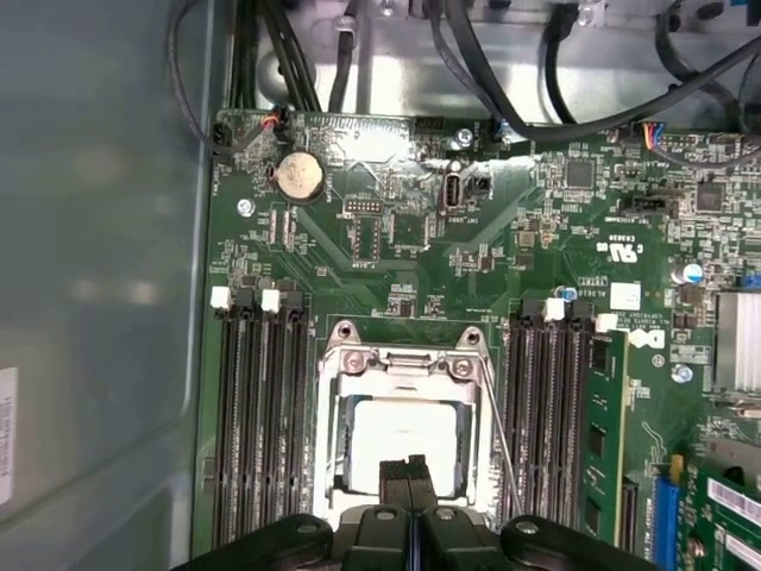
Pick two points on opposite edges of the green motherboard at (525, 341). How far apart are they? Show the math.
Actual size ≈ 22.4 cm
Edge pixels: (203, 333), (714, 347)
Size in pixels = √((714 − 203)² + (347 − 333)²) = 511 px
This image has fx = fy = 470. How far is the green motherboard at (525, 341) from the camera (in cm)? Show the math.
Depth = focal length × actual size / size in pixels = 470 × 22.4 / 511 = 20.6 cm
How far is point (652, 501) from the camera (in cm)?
20.3
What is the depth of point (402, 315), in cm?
20.6
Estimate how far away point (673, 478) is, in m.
0.20
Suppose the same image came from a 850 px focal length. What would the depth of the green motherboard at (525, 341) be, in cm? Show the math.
Depth = focal length × actual size / size in pixels = 850 × 22.4 / 511 = 37.3 cm
